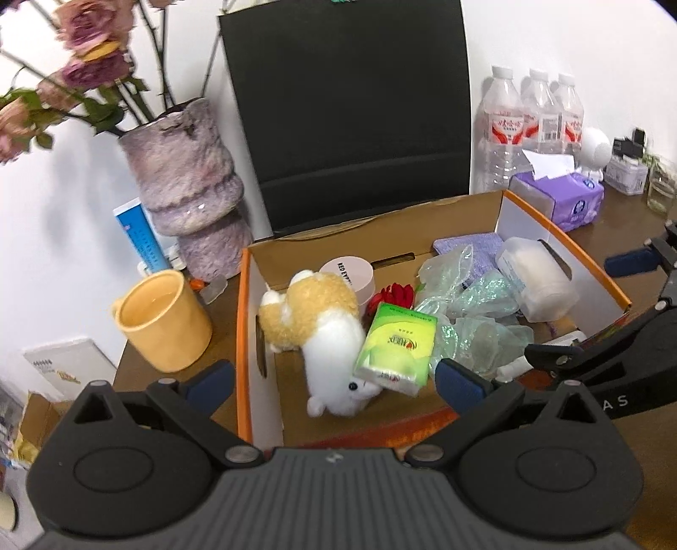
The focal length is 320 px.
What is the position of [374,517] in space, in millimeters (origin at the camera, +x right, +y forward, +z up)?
(6, 42, -39)

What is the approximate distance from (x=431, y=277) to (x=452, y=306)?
50 millimetres

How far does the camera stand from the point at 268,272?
0.363m

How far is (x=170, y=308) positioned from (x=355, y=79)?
29.5 centimetres

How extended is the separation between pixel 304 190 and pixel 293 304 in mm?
157

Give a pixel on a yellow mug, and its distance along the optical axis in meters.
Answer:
(163, 319), 0.280 meters

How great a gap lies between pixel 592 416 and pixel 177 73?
1.663ft

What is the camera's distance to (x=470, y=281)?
28.6cm

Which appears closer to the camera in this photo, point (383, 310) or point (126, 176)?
point (383, 310)

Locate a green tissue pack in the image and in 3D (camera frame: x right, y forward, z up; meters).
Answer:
[395, 349], at (0.042, 0.218, -0.046)

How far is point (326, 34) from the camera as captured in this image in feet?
0.781

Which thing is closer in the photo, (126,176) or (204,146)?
(204,146)

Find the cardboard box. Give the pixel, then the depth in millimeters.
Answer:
[460,213], 361 millimeters

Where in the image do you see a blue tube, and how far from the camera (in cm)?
[141, 241], 38.4 cm

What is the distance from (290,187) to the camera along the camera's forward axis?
1.121 ft

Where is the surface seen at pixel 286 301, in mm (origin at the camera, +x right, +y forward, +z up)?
(-40, 255, -14)

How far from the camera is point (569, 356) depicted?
0.126 metres

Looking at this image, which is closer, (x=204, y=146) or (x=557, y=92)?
(x=204, y=146)

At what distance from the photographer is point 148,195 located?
1.047ft

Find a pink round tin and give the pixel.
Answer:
[349,275]

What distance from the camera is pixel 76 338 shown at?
0.621 m

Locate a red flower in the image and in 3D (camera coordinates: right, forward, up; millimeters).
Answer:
(393, 294), at (50, 272, -9)

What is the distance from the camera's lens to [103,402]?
7.2 cm
